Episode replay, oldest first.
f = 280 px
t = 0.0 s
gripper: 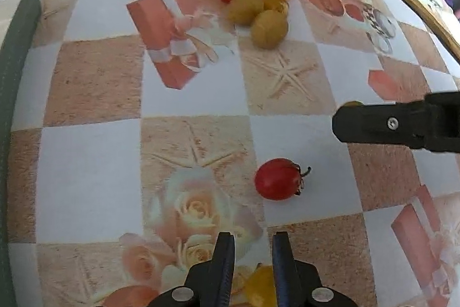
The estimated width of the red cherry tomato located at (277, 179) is 2.6 centimetres.
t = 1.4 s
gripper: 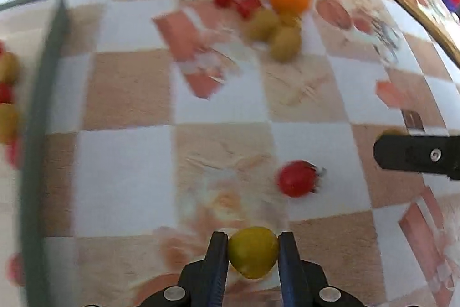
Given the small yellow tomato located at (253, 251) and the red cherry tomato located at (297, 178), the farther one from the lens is the red cherry tomato.
